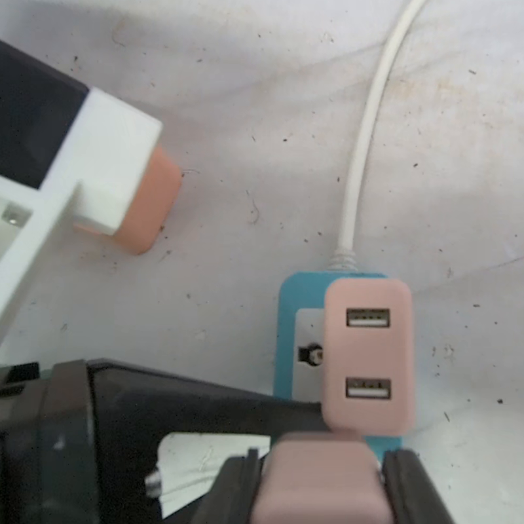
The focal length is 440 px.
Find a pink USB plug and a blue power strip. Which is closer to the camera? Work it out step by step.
Pink USB plug: at (370, 365), depth ≈ 12.2 cm
Blue power strip: at (304, 289), depth ≈ 17.7 cm
Comparison: 12.2 < 17.7
Closer: pink USB plug
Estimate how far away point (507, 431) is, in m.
0.18
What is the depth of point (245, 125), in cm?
23.6
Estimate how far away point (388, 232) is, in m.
0.21
